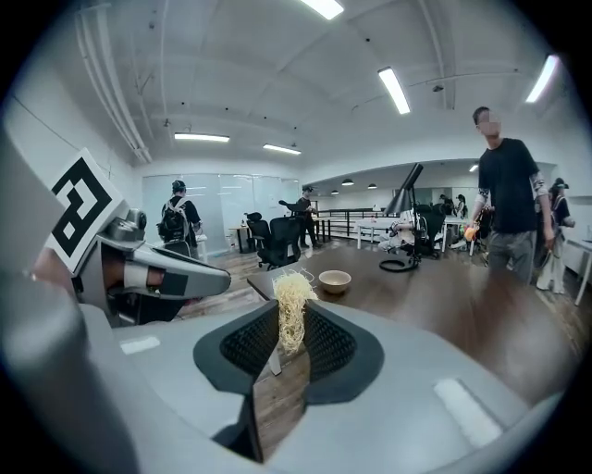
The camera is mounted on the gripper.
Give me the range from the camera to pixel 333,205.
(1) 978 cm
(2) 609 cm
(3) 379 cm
(2)
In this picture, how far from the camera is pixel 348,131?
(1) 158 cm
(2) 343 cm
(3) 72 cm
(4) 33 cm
(2)
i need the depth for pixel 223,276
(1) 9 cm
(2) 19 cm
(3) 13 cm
(3)
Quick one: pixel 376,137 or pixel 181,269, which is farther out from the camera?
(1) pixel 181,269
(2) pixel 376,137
(2)
